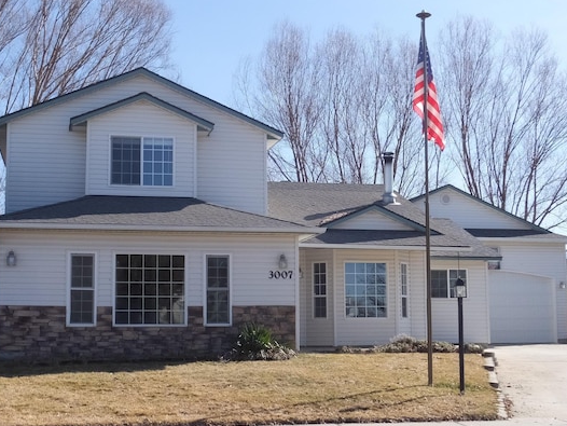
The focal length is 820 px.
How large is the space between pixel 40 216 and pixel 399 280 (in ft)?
31.4

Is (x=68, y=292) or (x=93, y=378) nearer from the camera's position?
(x=93, y=378)

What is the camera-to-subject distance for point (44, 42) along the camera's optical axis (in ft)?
104

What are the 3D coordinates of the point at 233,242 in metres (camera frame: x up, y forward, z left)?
(-0.65, 18.34, 1.12)

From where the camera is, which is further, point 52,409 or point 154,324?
point 154,324

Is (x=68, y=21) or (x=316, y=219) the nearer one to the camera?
(x=316, y=219)

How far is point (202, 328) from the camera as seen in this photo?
59.2ft

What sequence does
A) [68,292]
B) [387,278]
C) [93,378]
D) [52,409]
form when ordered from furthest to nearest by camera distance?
[387,278] > [68,292] > [93,378] > [52,409]

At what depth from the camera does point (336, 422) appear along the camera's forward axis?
38.9 ft

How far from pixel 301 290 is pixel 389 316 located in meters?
2.43

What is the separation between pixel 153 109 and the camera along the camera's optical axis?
2015cm

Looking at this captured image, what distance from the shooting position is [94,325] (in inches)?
688

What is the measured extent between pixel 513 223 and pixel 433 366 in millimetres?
12676

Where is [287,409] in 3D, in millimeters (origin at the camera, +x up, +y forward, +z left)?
(-2979, 12411, -58)

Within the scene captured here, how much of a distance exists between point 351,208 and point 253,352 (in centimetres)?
818

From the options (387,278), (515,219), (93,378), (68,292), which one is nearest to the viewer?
(93,378)

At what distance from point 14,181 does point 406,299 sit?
10.7 metres

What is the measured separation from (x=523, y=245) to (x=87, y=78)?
17832mm

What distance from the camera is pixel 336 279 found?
21.5 m

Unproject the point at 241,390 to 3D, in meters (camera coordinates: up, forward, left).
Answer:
(-2.95, 13.57, 0.69)

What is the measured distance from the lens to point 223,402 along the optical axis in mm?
12678

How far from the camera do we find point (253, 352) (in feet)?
57.0

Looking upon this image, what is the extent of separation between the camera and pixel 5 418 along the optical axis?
11165 mm
